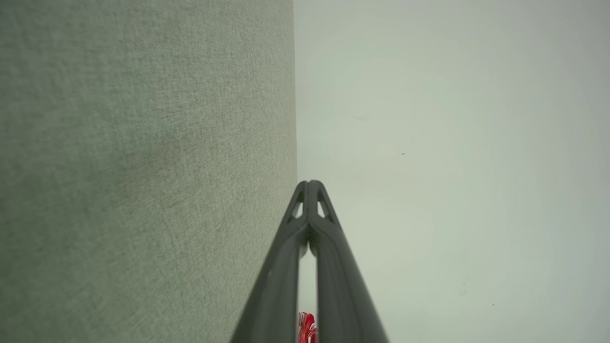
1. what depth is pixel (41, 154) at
8.0 centimetres.
